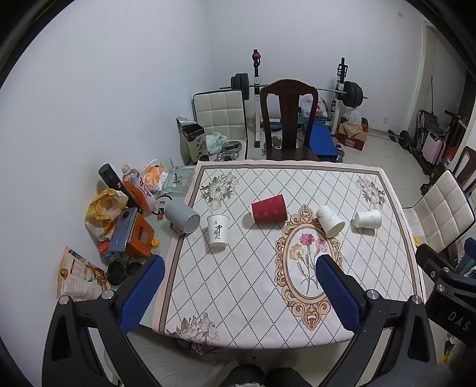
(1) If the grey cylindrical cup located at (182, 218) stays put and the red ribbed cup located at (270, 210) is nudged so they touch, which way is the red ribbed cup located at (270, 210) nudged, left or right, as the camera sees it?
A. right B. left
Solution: B.
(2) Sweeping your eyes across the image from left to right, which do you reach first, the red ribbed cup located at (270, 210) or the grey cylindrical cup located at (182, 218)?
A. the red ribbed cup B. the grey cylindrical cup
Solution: B.
